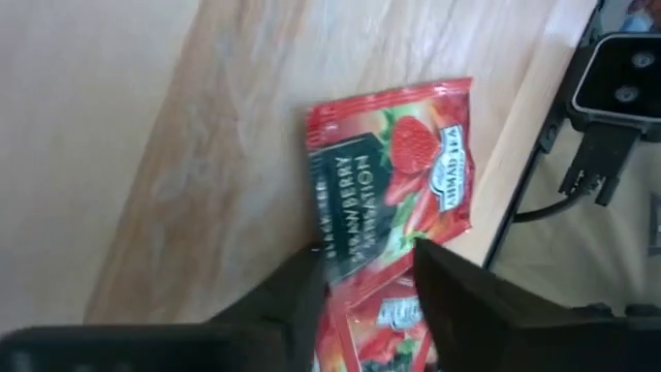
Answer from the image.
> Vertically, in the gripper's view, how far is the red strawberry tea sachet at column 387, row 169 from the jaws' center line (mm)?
up: 28mm
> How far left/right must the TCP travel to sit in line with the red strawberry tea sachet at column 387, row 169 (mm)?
right: 5mm
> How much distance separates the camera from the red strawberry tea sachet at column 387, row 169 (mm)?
about 95mm
